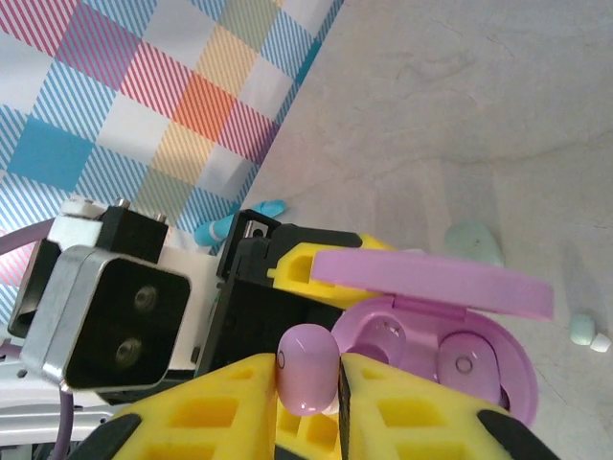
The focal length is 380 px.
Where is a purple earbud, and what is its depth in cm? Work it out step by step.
Pixel: (305, 368)
Edge pixels: (307, 324), (307, 415)
Size in the image = 415 - 324 = 91 px
True size ≈ 2.0 cm
Depth = focal length * true size / size in the image = 380 * 2.0 / 91 = 8.4 cm
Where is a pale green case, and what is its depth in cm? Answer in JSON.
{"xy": [474, 241], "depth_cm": 32.2}
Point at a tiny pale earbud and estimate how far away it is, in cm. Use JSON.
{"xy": [584, 332], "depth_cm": 25.8}
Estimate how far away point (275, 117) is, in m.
0.729
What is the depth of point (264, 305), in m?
0.168
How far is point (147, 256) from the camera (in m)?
0.138
